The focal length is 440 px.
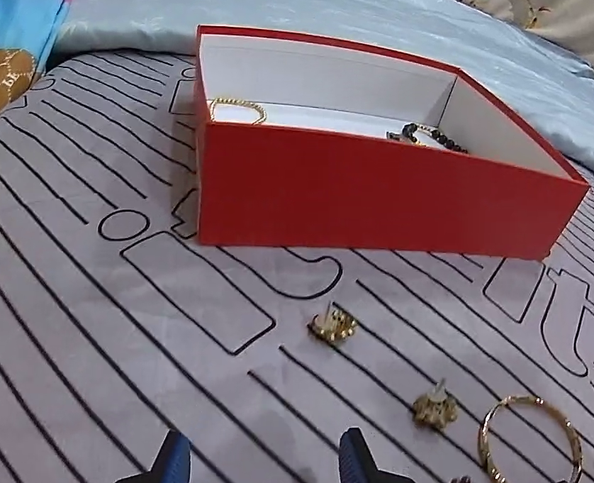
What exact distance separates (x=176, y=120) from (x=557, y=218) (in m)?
0.266

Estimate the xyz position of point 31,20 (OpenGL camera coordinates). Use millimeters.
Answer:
(-266, 250, -357)

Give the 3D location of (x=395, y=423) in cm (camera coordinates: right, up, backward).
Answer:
(4.0, -7.0, -15.8)

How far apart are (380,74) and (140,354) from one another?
30.1 cm

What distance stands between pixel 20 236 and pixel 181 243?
0.085 m

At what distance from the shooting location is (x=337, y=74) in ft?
1.132

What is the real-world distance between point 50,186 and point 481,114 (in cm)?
32.3

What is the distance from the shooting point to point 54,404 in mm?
132

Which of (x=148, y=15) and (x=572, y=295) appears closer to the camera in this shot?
(x=572, y=295)

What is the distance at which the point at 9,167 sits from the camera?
22.9cm

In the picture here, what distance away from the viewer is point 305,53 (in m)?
0.328

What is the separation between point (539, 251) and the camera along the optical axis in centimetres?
26.1

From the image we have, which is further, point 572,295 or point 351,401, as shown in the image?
point 572,295

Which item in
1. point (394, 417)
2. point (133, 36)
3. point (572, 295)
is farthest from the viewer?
point (133, 36)

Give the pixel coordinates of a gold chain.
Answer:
(237, 108)

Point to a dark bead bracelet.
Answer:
(434, 132)

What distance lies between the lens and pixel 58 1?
1.312 ft

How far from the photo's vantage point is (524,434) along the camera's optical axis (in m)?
0.165

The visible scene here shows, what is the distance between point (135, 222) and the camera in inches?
8.32
